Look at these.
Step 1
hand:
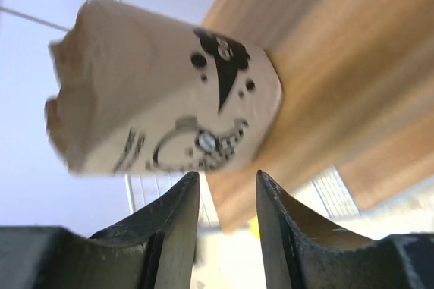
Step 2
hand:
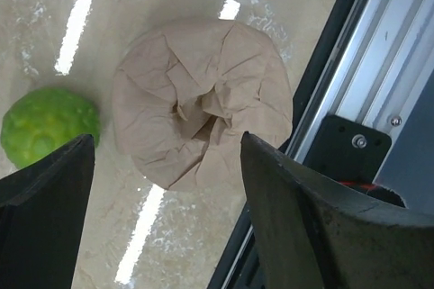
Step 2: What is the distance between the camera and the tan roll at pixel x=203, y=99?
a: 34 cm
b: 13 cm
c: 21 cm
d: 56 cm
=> c
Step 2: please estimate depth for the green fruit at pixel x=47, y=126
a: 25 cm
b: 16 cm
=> a
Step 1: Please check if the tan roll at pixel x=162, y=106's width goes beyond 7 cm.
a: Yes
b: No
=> a
